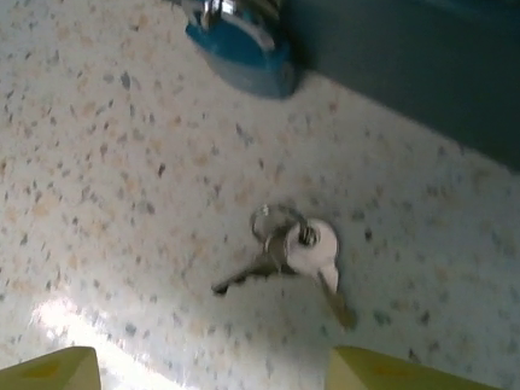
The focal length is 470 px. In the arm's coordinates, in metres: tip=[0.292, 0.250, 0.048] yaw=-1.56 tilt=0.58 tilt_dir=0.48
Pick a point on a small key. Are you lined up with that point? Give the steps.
Small key: pixel (268, 265)
Where the gripper would land: (251, 327)
Offset right in the image ≈ 0.005 m
Offset up in the image ≈ 0.017 m
Image right, in the arm's axes = (cos(yaw), sin(yaw)) = (cos(-1.56), sin(-1.56)) = (0.011, -1.000)
Image up, in the arm's axes = (-sin(yaw), cos(yaw)) = (1.000, 0.011)
Move = offset right · image right + offset up · image up = 0.005 · (0.011, -1.000) + 0.017 · (1.000, 0.011) = (0.017, -0.005) m
Target = tip + move = (0.292, 0.250) + (0.017, -0.005) = (0.309, 0.245) m
Length of the move = √(0.017² + (-0.005)²) = 0.018 m
Lined up (within 0.02 m)? 0.018 < 0.02, so yes
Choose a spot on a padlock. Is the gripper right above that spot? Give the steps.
Padlock: pixel (241, 44)
Where the gripper would land: (251, 327)
Offset right in the image ≈ 0.006 m (as if seen from straight overhead; perspective puts the point's pixel left of the landing spot)
Offset up in the image ≈ 0.067 m
Image right, in the arm's axes = (cos(yaw), sin(yaw)) = (cos(-1.56), sin(-1.56)) = (0.011, -1.000)
Image up, in the arm's axes = (-sin(yaw), cos(yaw)) = (1.000, 0.011)
Move = offset right · image right + offset up · image up = 0.006 · (0.011, -1.000) + 0.067 · (1.000, 0.011) = (0.067, -0.005) m
Target = tip + move = (0.292, 0.250) + (0.067, -0.005) = (0.359, 0.245) m
Length of the move = √(0.067² + (-0.005)²) = 0.067 m
Lined up (within 0.02 m)? 0.067 ≥ 0.02, so no
